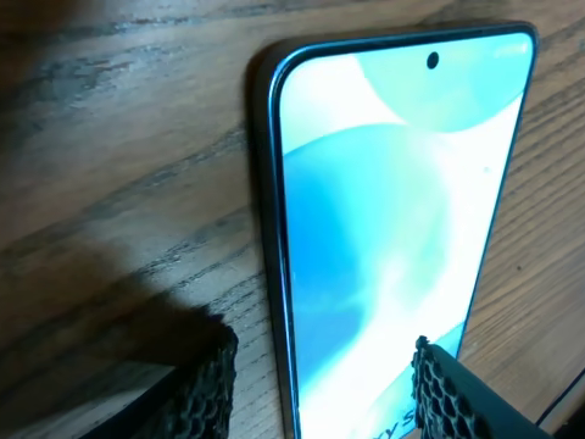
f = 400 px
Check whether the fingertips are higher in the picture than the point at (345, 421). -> yes
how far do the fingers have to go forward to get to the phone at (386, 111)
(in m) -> 0.009 metres
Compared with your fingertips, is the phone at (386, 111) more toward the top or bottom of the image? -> top
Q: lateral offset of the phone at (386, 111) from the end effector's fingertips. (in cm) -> 1.3 centimetres to the right
